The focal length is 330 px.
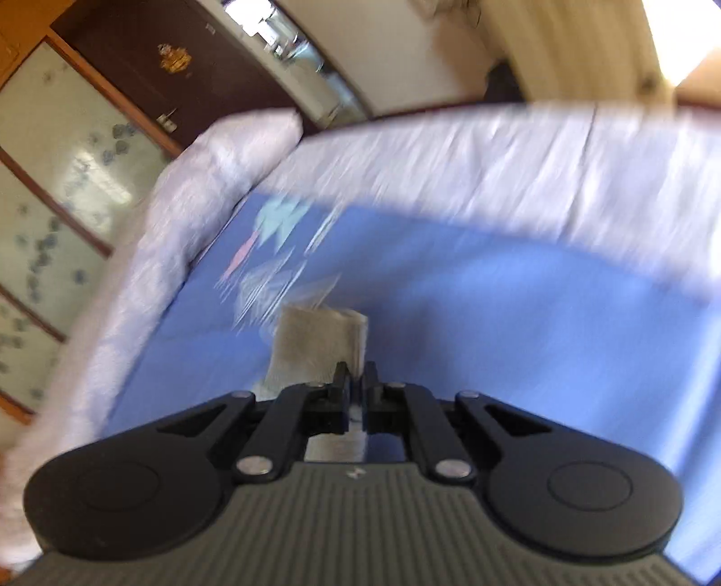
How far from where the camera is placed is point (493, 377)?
0.18 m

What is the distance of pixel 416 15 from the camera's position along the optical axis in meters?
1.00

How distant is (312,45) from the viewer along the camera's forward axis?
1520mm

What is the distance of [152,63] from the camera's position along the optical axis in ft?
4.92

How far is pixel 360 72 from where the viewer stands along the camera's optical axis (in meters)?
1.53

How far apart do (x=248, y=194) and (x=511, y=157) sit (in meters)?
0.55

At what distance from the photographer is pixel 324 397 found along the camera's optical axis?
3.91 inches

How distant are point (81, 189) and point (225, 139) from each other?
147.4 cm

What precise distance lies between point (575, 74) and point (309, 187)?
0.67 metres

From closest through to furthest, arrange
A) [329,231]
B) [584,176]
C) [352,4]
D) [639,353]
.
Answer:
[639,353] → [584,176] → [329,231] → [352,4]

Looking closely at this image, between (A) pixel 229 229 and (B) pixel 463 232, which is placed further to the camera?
(A) pixel 229 229

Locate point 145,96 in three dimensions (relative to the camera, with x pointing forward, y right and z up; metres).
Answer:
(1.494, -1.276, 1.174)

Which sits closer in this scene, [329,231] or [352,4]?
[329,231]

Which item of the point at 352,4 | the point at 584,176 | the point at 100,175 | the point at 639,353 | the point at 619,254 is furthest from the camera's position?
the point at 100,175

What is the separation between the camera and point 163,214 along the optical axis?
0.59 m

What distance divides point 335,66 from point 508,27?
1318 millimetres

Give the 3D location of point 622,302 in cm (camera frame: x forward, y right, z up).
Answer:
(14.7, 15.2, -0.7)

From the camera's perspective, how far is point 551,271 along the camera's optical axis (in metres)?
0.19

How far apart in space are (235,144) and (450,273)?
0.58 metres

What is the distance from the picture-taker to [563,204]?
207 millimetres

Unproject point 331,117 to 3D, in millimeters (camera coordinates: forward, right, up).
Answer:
(2409, -191, 1361)

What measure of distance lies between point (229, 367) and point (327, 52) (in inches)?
71.39

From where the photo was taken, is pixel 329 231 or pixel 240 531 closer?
pixel 240 531
